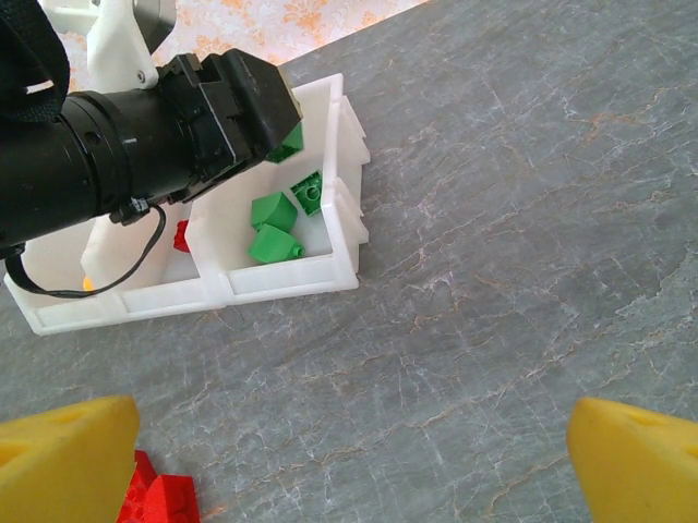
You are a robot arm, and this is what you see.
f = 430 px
**Question:** What's nearer the camera in this picture, the spot at pixel (163,436) or the spot at pixel (497,50)?
A. the spot at pixel (163,436) B. the spot at pixel (497,50)
**Answer:** A

**Question:** What is the distance between the spot at pixel (536,185) and the containers at (284,278), measured point to point?
A. 9.5 cm B. 20.8 cm C. 4.4 cm
**Answer:** B

**Question:** What is the depth value of the containers at (284,278)?
A. 16.0 cm B. 33.1 cm C. 3.8 cm D. 7.8 cm
**Answer:** B

**Question:** Checking: how far is the spot at pixel (482,266) from my camera right now?
A. 16.8 cm B. 31.4 cm C. 58.6 cm D. 109.5 cm
**Answer:** B

**Question:** Order the spot at pixel (536,185) and the spot at pixel (255,156) by distance to the camera: which is closest?
A. the spot at pixel (255,156) B. the spot at pixel (536,185)
**Answer:** A

